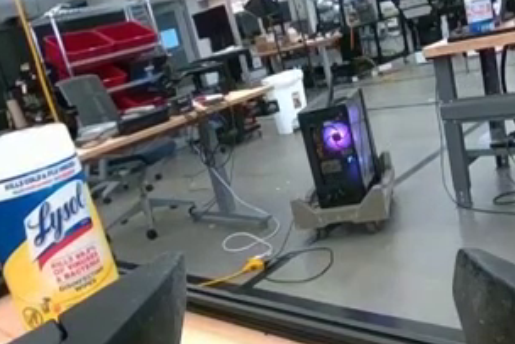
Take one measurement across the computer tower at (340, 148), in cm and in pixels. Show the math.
True size ≈ 47.8 cm
Endpoints: (330, 105), (353, 204)
Apparent size = √((353 - 330)² + (204 - 105)²) = 102 px
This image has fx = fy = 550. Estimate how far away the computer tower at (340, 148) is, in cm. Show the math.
Distance = focal length × true size / apparent size = 550 × 47.8 / 102 = 257.7 cm
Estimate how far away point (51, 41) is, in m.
4.393
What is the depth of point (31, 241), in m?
0.513
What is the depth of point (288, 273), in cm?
241.6
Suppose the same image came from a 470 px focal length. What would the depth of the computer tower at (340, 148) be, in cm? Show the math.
Distance = focal length × true size / apparent size = 470 × 47.8 / 102 = 220.3 cm
